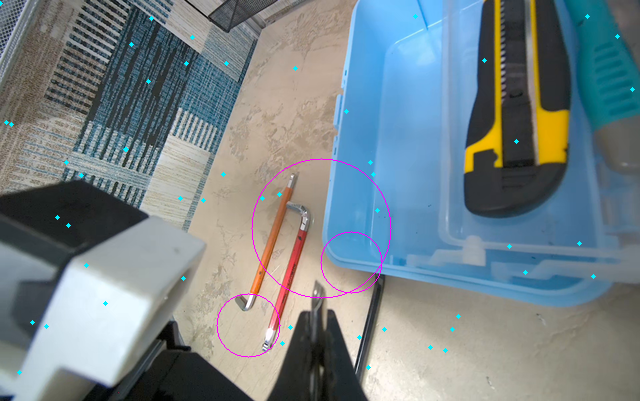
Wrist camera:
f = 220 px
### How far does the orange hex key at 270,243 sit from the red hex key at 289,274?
6.2 centimetres

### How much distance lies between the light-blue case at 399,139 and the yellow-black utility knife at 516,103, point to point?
14.0 centimetres

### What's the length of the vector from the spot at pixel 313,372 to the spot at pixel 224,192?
48.0 centimetres

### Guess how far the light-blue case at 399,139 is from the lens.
24.9 centimetres

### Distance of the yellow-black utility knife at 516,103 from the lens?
11.1 centimetres

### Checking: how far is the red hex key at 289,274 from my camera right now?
29.6 centimetres

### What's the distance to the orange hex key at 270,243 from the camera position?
33.9 centimetres

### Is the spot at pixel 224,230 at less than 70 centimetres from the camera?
Yes

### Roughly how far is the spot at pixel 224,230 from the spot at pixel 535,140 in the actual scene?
46.7 centimetres

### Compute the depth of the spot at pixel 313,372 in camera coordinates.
7.1 centimetres

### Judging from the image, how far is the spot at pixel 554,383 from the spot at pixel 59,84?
78.0 centimetres

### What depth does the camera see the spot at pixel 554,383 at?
13.9 centimetres

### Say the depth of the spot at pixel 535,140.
10.2 centimetres

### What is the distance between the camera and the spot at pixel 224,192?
50.2 centimetres

